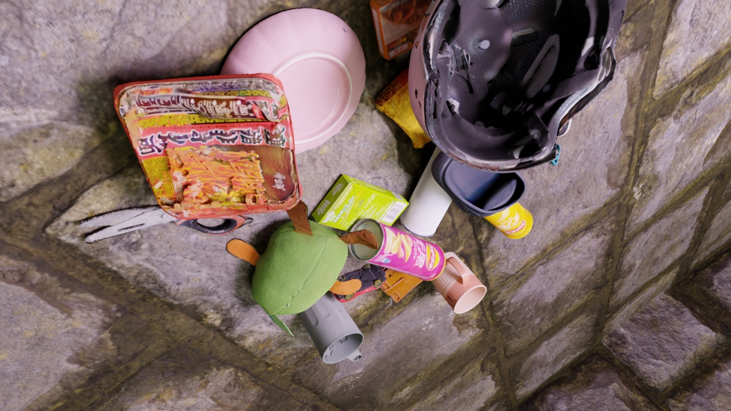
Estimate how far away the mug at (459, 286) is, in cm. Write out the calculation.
Edge pixels: (444, 253), (483, 297)
Real span parallel to the image plane ≈ 12.3 cm
Span in pixels = √((483 − 444)² + (297 − 253)²) = 59 px
Focal length ≈ 520 px
Distance from the camera = focal length × real span ÷ span in pixels = 520 × 12.3 ÷ 59 = 108.4 cm
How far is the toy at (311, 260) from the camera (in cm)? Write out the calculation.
Edge pixels: (260, 306), (370, 231)
Real span parallel to the image plane ≈ 20.2 cm
Span in pixels = √((370 − 260)² + (306 − 231)²) = 133 px
Distance from the camera = focal length × real span ÷ span in pixels = 520 × 20.2 ÷ 133 = 79.0 cm
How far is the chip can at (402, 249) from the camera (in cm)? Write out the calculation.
Edge pixels: (350, 230), (445, 262)
Real span parallel to the image plane ≈ 17.2 cm
Span in pixels = √((445 − 350)² + (262 − 230)²) = 100 px
Distance from the camera = focal length × real span ÷ span in pixels = 520 × 17.2 ÷ 100 = 89.4 cm
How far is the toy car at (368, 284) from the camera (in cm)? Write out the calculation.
Edge pixels: (334, 295), (385, 273)
Real span parallel to the image plane ≈ 10.2 cm
Span in pixels = √((385 − 334)² + (295 − 273)²) = 56 px
Distance from the camera = focal length × real span ÷ span in pixels = 520 × 10.2 ÷ 56 = 94.7 cm
